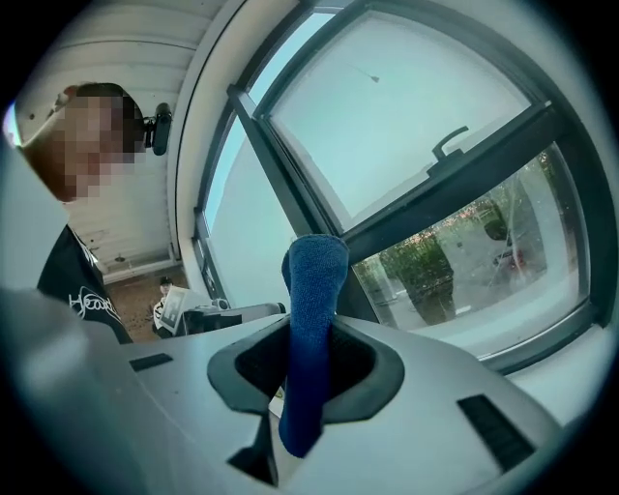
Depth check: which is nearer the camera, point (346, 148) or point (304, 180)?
point (346, 148)
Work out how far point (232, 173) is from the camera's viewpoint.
about 102.8 cm
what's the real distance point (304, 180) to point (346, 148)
about 19.2 cm
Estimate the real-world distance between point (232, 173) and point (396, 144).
about 114.6 cm
